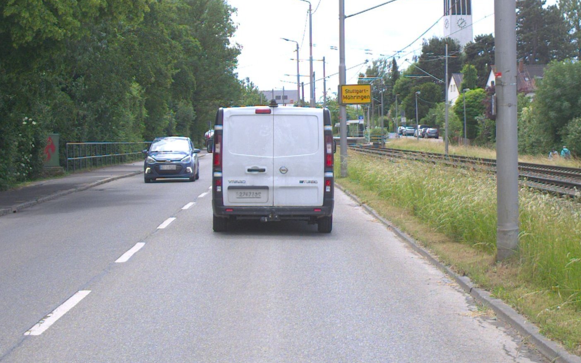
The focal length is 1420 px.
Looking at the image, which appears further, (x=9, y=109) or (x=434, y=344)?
(x=9, y=109)

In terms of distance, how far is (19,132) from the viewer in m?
41.8

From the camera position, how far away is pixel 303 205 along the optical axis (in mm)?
20495

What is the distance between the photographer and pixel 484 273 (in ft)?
47.4

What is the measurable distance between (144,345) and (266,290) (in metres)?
3.84

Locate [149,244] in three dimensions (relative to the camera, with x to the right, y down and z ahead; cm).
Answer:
(-193, 86, 1949)

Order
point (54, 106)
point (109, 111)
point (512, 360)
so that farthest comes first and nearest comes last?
point (109, 111) > point (54, 106) > point (512, 360)

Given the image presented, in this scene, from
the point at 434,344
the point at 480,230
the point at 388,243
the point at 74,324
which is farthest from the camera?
the point at 388,243

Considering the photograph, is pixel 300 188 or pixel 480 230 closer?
pixel 480 230

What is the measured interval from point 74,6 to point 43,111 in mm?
21634

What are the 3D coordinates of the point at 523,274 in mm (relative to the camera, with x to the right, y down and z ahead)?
(2274, 900, 13874)

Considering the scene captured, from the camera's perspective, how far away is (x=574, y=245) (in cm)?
1294

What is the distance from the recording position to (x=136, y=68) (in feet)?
202

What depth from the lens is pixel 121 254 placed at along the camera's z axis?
18023 millimetres

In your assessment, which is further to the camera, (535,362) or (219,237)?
(219,237)

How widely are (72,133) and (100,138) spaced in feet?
38.2

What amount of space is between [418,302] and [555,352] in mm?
3216

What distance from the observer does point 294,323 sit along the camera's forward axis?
38.2ft

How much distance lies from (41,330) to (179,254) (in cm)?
690

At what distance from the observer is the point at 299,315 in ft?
40.0

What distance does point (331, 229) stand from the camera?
69.5 feet

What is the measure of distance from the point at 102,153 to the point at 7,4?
34.6 meters

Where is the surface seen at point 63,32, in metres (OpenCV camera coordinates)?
(-4.89, -3.18, 30.41)
